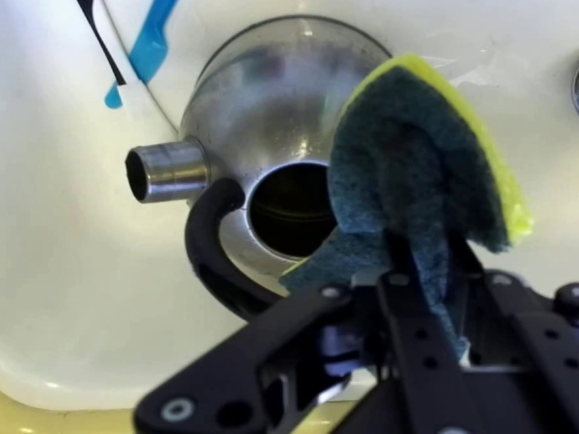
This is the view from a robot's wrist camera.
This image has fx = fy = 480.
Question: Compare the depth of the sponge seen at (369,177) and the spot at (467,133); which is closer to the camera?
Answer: spot at (467,133)

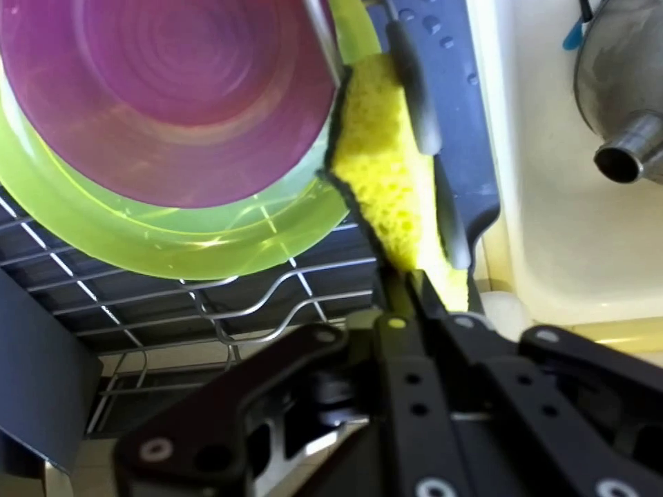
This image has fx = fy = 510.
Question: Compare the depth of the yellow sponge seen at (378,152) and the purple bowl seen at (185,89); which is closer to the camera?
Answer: yellow sponge

